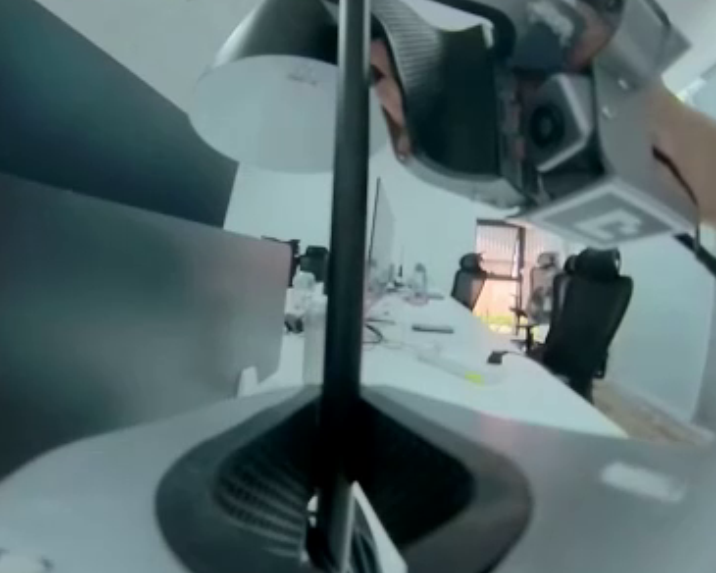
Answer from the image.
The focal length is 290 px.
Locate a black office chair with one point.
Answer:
(597, 322)
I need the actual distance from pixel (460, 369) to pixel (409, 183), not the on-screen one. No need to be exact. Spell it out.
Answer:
Three hundred ninety-four centimetres.
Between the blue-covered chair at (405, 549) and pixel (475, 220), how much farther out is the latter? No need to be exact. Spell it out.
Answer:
Not in frame.
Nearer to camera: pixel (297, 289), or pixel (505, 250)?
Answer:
Pixel (297, 289).
